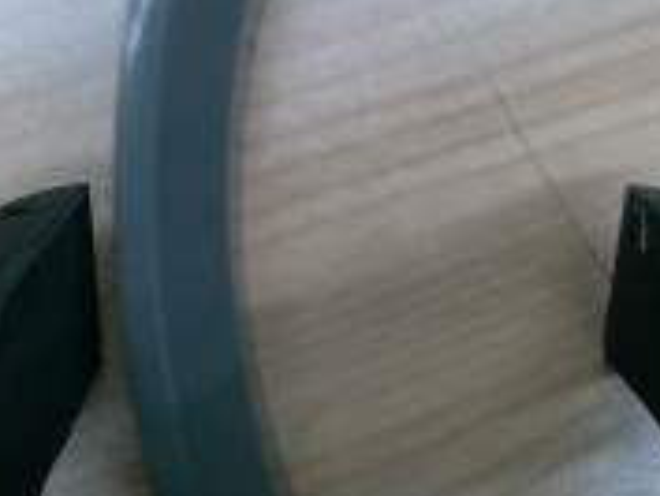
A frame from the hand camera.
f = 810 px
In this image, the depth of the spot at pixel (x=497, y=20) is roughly 11.0 centimeters.
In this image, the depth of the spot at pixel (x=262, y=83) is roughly 10.8 centimeters.
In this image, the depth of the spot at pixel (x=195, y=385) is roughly 8.3 centimeters.
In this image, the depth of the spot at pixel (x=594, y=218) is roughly 11.0 centimeters.
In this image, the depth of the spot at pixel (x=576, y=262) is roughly 11.0 centimeters.
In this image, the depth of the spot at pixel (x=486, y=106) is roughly 11.0 centimeters.
